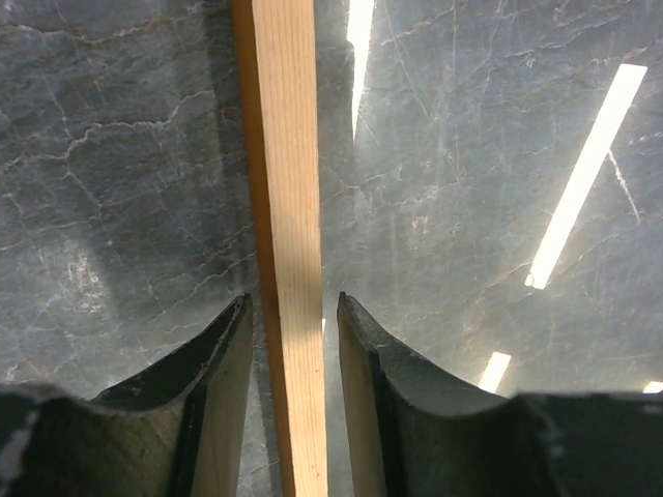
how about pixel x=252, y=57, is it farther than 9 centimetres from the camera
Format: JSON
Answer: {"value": true}
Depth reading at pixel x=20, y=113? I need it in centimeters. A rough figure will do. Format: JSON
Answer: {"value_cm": 10}
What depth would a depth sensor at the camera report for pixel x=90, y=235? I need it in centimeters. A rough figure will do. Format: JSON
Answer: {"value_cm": 12}
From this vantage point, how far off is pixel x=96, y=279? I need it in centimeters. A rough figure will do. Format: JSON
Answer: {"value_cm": 13}
